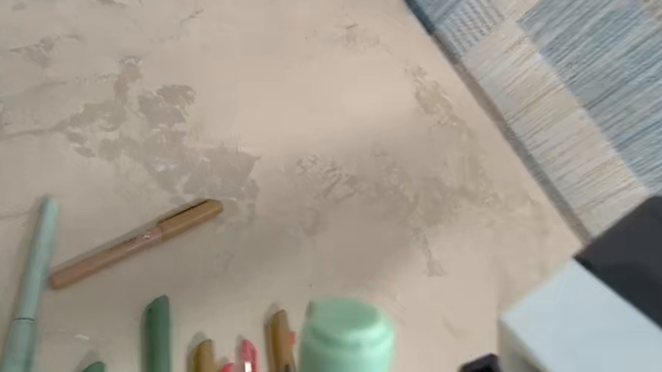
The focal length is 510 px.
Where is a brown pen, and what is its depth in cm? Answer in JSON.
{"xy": [197, 214], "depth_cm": 41.8}
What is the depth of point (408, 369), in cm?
46.6
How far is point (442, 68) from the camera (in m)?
0.81
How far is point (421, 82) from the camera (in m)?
0.75
